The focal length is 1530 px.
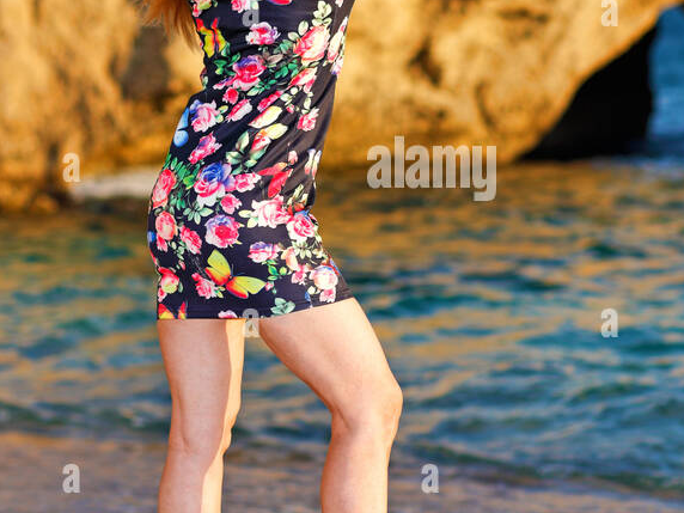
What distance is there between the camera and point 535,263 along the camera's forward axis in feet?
36.3

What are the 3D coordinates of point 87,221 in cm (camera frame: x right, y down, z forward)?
(-224, -31, 1364)

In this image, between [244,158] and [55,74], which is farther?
[55,74]

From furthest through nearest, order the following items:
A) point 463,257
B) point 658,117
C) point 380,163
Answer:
point 658,117 > point 380,163 > point 463,257

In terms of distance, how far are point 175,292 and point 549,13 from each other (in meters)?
13.0

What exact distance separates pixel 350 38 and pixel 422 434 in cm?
877

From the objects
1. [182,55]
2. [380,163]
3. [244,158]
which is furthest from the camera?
[380,163]

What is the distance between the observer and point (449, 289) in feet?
33.1

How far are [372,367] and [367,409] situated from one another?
9 cm

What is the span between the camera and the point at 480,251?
1156cm

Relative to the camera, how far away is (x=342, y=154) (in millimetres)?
16149

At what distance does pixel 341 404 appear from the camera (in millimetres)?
3079

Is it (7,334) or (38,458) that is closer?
(38,458)

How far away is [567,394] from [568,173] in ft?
30.9

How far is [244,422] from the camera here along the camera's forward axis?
713 centimetres

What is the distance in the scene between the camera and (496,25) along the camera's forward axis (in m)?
15.7

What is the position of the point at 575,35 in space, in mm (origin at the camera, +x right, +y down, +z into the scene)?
(2454, -2324, 15901)

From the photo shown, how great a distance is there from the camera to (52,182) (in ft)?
47.6

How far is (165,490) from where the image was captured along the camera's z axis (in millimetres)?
3225

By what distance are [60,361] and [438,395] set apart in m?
2.25

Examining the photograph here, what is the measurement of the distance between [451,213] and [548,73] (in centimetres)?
307

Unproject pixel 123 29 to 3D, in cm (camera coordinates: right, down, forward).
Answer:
(-199, -208, 1409)

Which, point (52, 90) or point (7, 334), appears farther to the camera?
point (52, 90)
